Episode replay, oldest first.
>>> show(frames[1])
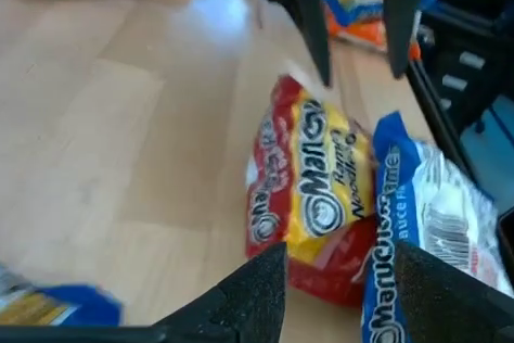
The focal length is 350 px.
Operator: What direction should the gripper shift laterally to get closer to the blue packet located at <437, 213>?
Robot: right
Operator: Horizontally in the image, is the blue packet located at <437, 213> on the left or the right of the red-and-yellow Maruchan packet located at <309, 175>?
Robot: right
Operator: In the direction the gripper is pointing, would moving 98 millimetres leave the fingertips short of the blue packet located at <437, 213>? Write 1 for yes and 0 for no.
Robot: 0
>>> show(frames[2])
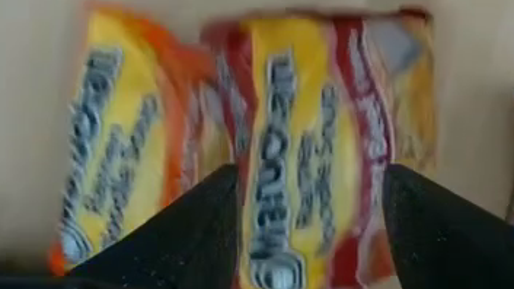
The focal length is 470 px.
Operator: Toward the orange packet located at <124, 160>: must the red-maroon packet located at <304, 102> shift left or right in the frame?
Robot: left
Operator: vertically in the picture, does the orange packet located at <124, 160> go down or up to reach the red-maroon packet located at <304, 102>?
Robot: up
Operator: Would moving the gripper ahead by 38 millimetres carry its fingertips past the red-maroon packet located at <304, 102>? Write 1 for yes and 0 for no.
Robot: 0
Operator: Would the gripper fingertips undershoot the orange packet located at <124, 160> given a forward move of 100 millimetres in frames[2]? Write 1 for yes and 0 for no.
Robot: 0
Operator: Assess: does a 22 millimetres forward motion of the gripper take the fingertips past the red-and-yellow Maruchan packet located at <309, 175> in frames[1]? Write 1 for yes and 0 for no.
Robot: 0
